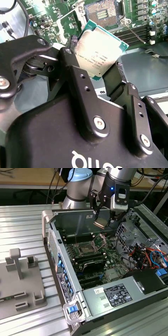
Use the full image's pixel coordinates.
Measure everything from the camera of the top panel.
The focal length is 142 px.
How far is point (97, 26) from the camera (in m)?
0.132
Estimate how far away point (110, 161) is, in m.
0.062
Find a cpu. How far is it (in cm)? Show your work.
Position in the image: (99, 53)
Edge pixels: (78, 39), (113, 63)
Span in pixels = √((113 − 78)² + (63 − 39)²) = 42 px
Real span ≈ 4.5 cm
Distance from the camera = focal length × real span ÷ span in pixels = 142 × 4.5 ÷ 42 = 15.2 cm
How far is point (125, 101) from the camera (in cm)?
10.9
